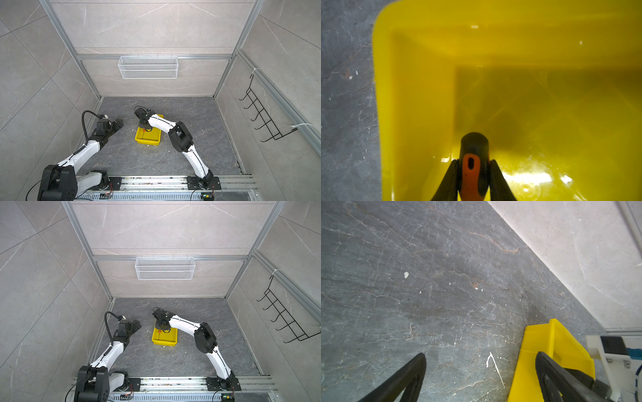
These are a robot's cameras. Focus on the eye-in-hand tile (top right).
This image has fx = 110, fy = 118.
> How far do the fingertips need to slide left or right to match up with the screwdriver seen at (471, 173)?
Left by 0.2 centimeters.
